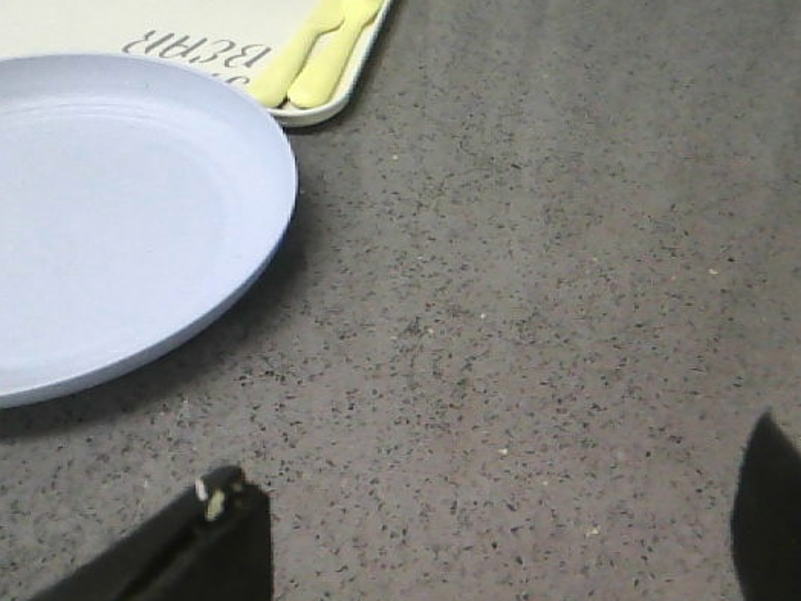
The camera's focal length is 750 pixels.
the plate at (147, 176) camera distance ... 38 centimeters
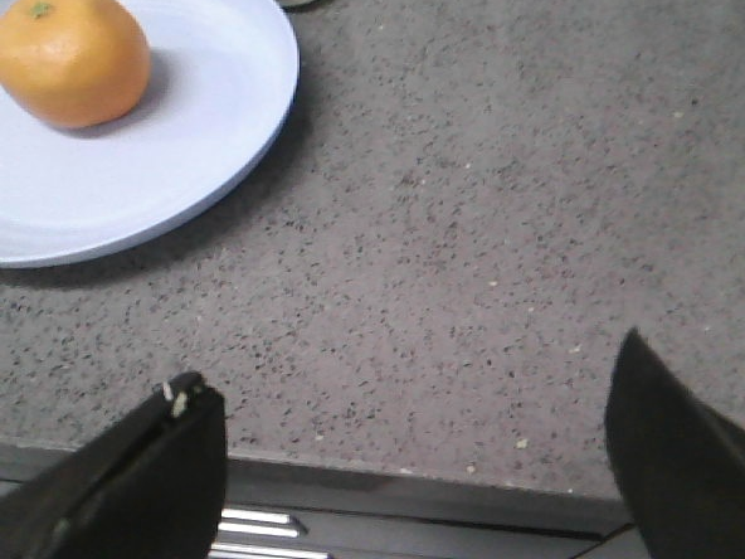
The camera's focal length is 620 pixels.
the plate at (91, 193) camera distance ... 31 centimeters
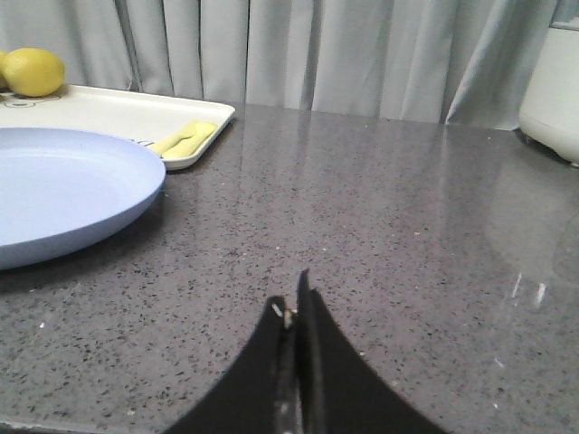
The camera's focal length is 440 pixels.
the plate at (75, 185) camera distance ... 37 centimeters
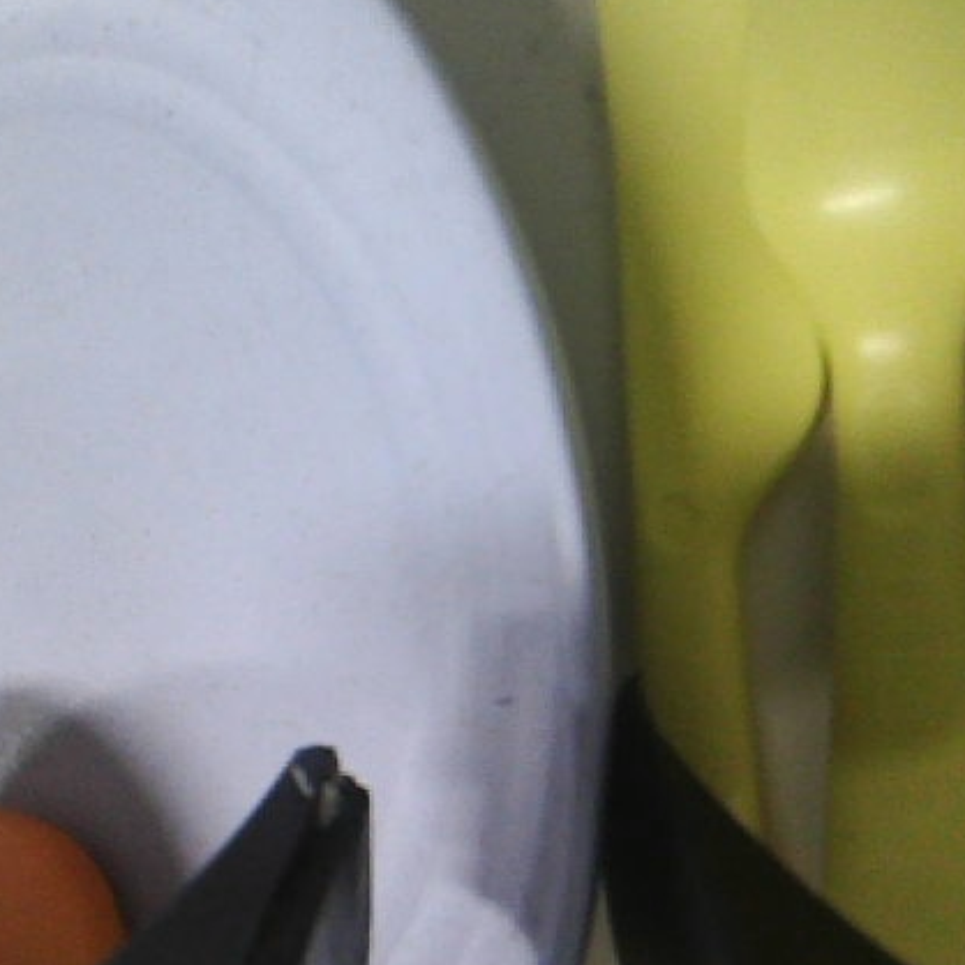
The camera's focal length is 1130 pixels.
the plate at (153, 472) camera distance ... 17 centimeters
